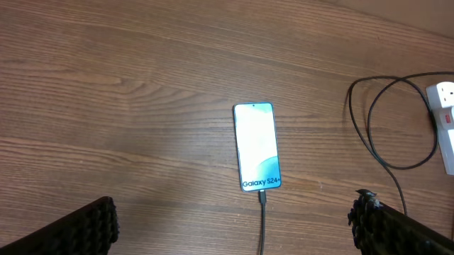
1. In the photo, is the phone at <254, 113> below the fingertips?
No.
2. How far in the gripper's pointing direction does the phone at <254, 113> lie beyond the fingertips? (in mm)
320 mm in the pointing direction.
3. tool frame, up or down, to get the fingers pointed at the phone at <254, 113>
The gripper should go down.
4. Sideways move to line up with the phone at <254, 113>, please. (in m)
About 0.05 m right.
